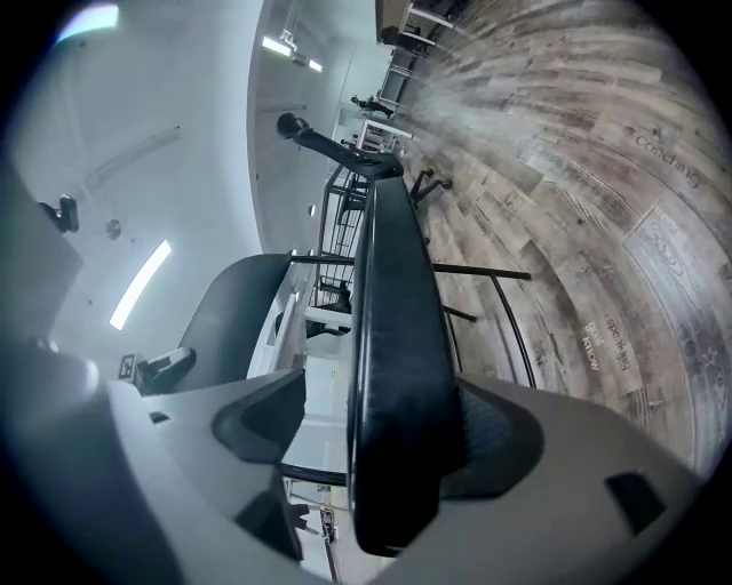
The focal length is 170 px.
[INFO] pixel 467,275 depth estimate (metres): 0.753
